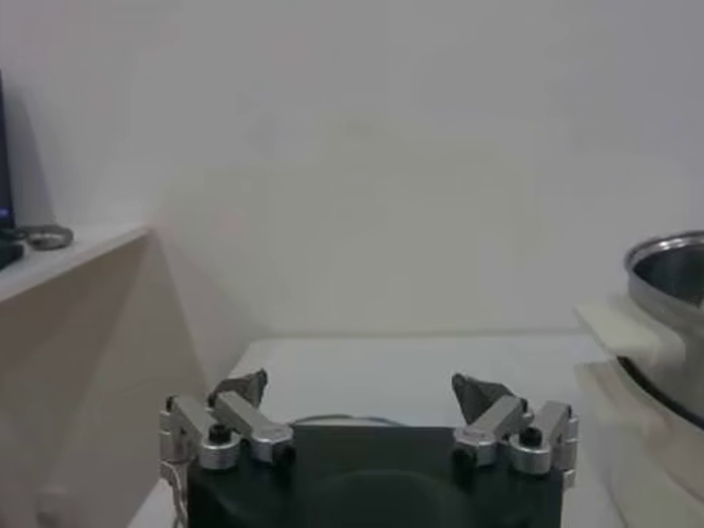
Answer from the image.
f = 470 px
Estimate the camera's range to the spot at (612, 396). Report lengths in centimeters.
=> 34.7 centimeters
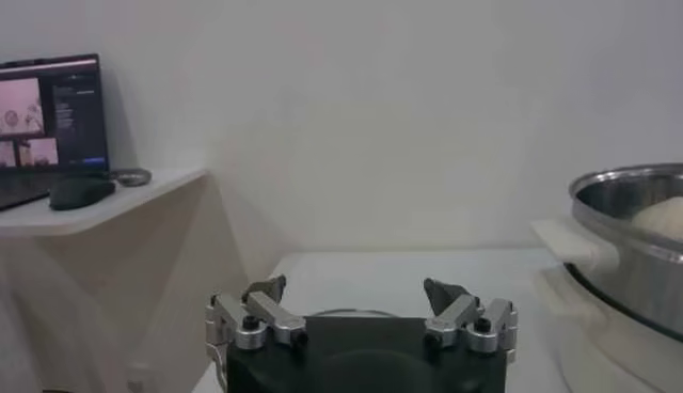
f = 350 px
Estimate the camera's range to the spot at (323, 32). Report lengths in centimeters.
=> 67.7 centimeters
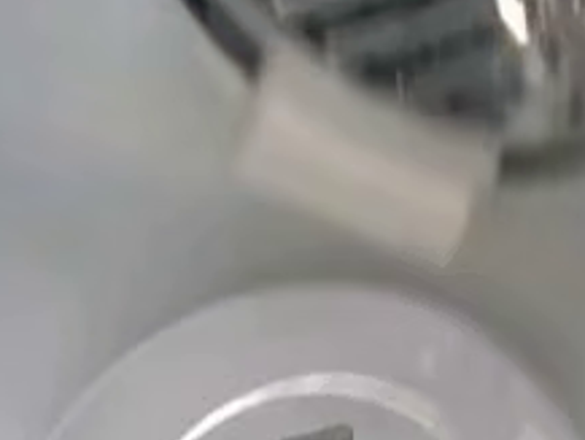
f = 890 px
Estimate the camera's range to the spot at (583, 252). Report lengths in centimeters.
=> 50.6 centimeters
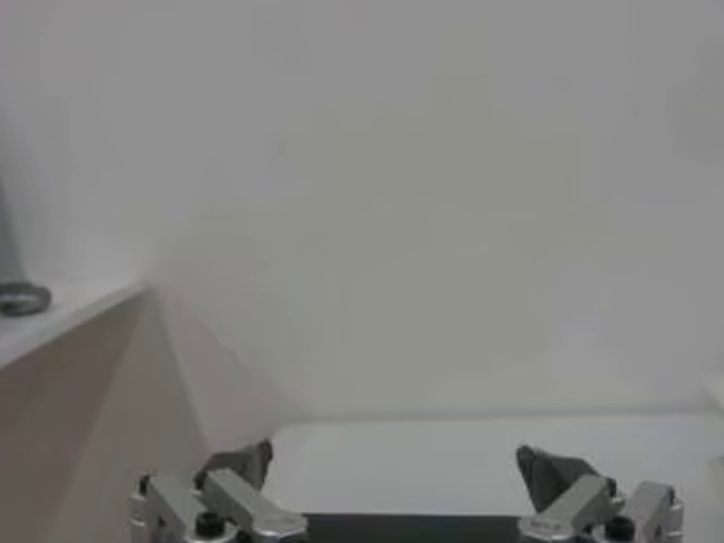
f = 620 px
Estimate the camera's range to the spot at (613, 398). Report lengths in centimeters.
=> 73.8 centimeters
